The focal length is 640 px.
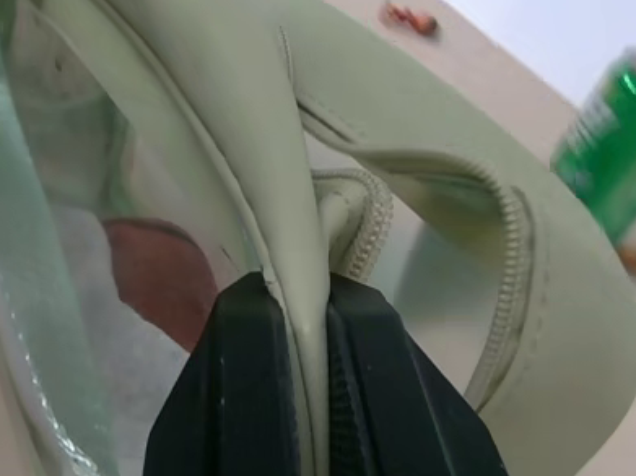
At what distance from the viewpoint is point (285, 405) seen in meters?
0.066

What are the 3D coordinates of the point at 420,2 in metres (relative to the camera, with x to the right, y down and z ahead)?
(0.119, -0.278, 0.771)

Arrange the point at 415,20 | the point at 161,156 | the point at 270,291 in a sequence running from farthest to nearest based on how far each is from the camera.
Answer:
the point at 415,20
the point at 161,156
the point at 270,291

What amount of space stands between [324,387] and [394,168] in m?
0.045

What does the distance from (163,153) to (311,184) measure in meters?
0.030

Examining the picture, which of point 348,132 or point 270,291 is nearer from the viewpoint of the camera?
point 270,291

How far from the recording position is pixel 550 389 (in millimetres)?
96

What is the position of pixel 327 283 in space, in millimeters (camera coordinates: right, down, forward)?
(1, 6, 85)

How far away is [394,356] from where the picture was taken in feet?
0.244

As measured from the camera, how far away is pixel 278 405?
65mm

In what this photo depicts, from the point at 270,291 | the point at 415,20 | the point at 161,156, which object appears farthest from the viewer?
the point at 415,20

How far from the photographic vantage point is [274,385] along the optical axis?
0.067 m

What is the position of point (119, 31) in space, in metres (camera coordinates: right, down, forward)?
(-0.038, -0.040, 0.120)

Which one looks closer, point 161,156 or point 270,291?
point 270,291

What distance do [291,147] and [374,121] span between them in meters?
0.021

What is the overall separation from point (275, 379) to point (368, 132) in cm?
5.5

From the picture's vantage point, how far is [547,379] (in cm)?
9.5

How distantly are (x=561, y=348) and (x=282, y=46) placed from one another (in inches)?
2.63

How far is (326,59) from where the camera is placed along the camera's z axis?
0.119 metres

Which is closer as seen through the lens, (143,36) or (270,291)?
(270,291)

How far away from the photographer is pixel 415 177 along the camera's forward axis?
0.109 metres

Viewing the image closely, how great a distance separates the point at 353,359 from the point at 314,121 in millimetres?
48

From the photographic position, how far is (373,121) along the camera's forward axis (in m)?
0.112
